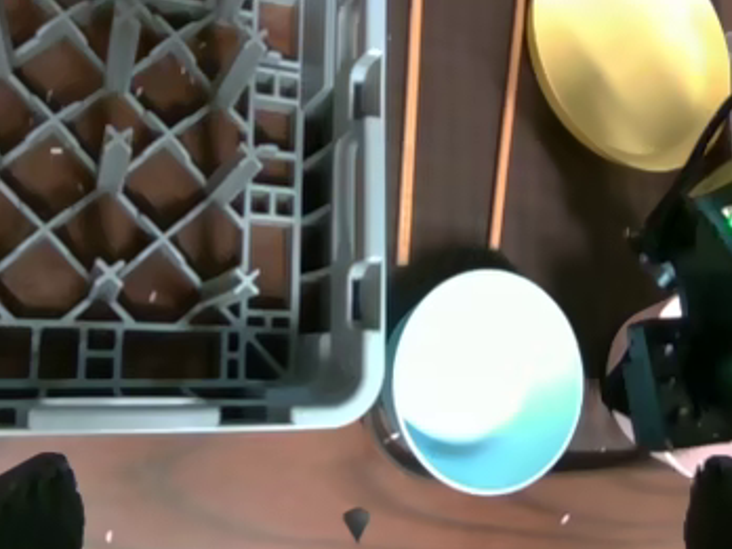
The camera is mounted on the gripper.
The surface at column 263, row 253 nearer to the lens than the surface at column 434, row 120?
=> Yes
The surface at column 566, row 308 nearer to the lens than the surface at column 661, row 388?
=> No
The surface at column 722, row 396 nearer to the lens than the surface at column 419, row 106?
=> Yes
The surface at column 400, row 306 is how far from the camera (cm)? Leave out the unit.
=> 40.5
